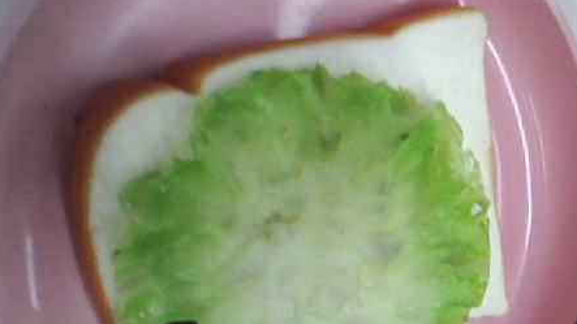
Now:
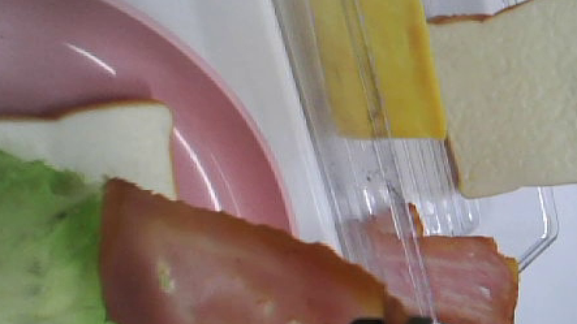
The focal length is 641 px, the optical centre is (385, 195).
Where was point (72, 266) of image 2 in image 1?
[408, 184]
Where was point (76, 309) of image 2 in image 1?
[413, 225]
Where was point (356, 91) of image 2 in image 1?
out of view
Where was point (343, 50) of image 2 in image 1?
out of view
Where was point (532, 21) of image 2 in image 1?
out of view
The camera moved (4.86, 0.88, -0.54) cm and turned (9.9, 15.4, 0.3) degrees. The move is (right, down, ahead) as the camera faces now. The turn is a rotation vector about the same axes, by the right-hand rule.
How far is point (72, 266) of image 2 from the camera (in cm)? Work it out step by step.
Same point in image 1: (408, 184)
Lens distortion: small
With the camera's turn undone = (408, 184) rotated by (-9.9, -15.4, -0.3) degrees = (232, 298)
Parallax in x = 232 - 72 = 160 px
Pixels from centre = 232 - 385 = -153 px
Depth = (focal length · move right - pixels from centre · move ahead) / parallax = (641 · 4.86 - (-153) · (-0.54)) / 160 = (3115.26 - 82.62) / 160 = 3032.64 / 160 = 19.0 cm
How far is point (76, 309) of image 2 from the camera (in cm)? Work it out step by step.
Same point in image 1: (413, 225)
Lens distortion: small
With the camera's turn undone = (413, 225) rotated by (-9.9, -15.4, -0.3) degrees = (237, 341)
Parallax in x = 237 - 76 = 161 px
Pixels from centre = 237 - 385 = -148 px
Depth = (focal length · move right - pixels from centre · move ahead) / parallax = (641 · 4.86 - (-148) · (-0.54)) / 161 = (3115.26 - 79.92) / 161 = 3035.34 / 161 = 18.9 cm
